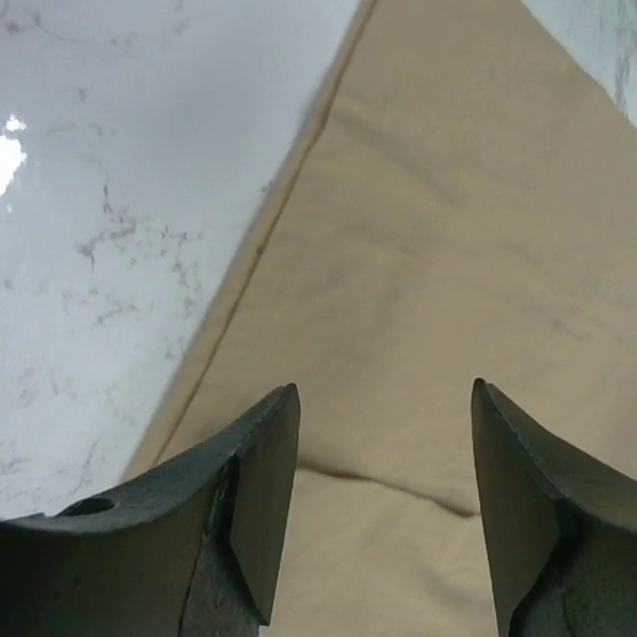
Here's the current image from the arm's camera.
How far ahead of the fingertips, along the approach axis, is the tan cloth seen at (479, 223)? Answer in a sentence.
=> Measured along the approach axis, the fingertips are short of the tan cloth seen at (479, 223) by 15.8 centimeters.
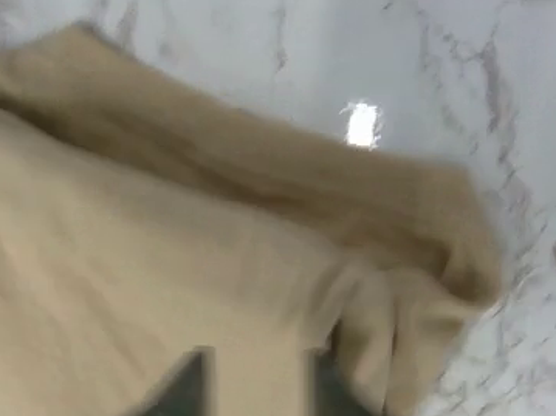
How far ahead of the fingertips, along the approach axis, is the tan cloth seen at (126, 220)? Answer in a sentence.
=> Measured along the approach axis, the fingertips are short of the tan cloth seen at (126, 220) by 8.9 centimeters.
